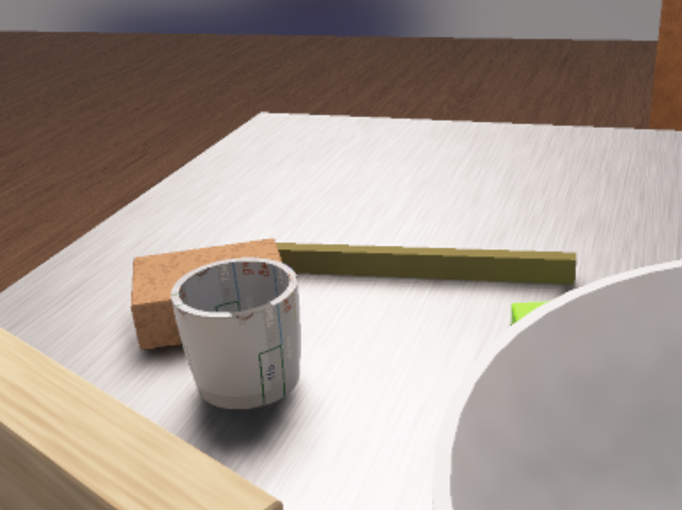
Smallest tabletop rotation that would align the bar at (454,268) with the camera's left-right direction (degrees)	13
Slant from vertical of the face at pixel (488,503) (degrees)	31
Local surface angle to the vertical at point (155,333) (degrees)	0
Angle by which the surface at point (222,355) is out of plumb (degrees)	3
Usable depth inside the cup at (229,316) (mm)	46
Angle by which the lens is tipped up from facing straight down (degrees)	64
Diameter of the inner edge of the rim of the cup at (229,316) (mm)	47
